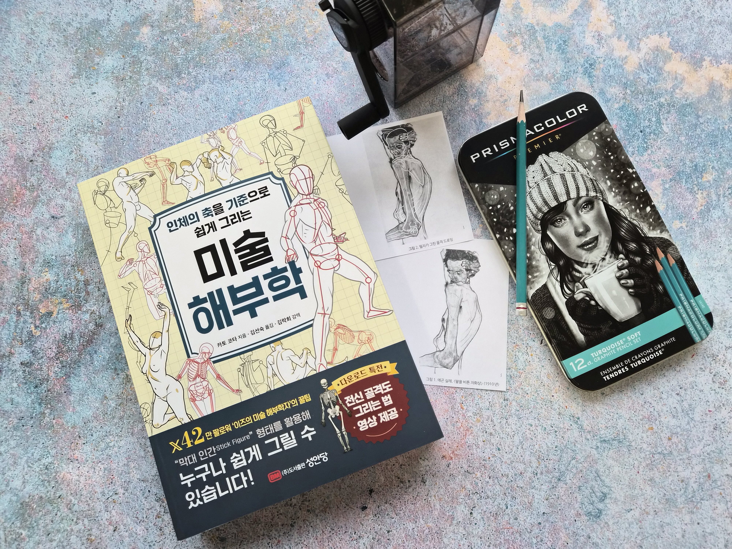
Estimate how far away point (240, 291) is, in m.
0.33
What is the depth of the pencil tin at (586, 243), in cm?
34.3
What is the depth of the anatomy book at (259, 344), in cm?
34.4
